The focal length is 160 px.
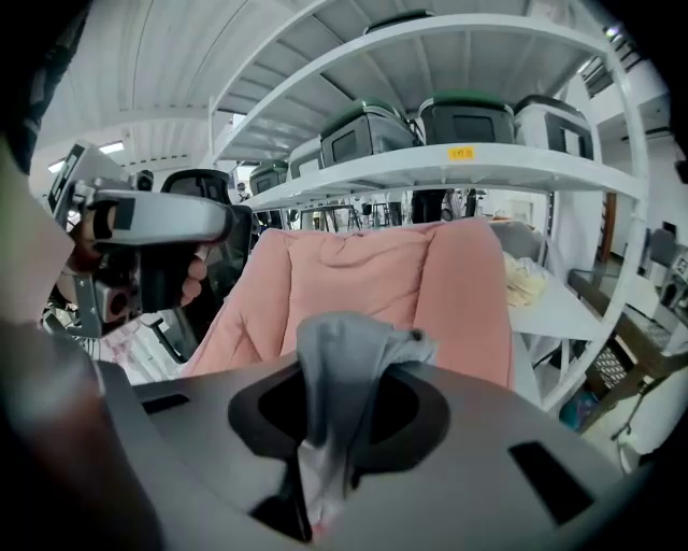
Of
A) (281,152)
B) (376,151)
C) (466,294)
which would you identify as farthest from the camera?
(281,152)

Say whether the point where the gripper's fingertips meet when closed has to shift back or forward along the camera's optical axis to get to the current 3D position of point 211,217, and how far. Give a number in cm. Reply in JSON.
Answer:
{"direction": "back", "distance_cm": 3.0}

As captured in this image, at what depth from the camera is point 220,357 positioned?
335 mm

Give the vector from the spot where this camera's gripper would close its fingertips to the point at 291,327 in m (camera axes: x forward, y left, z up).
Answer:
(0.340, 0.146, -0.107)

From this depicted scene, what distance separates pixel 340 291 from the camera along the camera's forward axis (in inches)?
14.92

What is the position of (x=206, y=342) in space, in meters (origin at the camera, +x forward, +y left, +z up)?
(0.341, 0.372, -0.189)

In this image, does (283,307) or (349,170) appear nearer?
(349,170)

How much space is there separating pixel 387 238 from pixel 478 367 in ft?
0.961

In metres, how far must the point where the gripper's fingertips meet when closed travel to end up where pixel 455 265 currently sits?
0.262

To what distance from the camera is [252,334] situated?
16.06 inches

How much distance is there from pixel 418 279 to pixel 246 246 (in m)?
0.784

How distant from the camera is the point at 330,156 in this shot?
1.720ft

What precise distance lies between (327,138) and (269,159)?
949mm

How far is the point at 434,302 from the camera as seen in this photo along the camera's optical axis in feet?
0.902

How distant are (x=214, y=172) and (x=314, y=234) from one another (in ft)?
1.580

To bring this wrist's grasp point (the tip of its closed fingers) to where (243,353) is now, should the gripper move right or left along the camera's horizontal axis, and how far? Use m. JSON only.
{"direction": "left", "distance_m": 0.265}

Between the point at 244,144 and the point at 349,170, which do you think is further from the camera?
the point at 244,144

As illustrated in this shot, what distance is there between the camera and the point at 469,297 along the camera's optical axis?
8.50 inches

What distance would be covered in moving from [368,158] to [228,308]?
0.560 m

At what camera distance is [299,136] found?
85.9 cm

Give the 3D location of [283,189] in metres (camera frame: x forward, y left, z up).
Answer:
(0.564, 0.235, 0.319)

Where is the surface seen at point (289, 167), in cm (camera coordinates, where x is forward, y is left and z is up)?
(73.8, 28.6, 55.1)

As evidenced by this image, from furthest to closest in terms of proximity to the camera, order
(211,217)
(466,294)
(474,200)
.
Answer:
(474,200) → (466,294) → (211,217)

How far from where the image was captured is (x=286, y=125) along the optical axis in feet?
2.290

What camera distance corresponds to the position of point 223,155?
30.28 inches

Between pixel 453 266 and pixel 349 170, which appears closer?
pixel 453 266

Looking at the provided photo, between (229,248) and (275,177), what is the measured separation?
18.78 inches
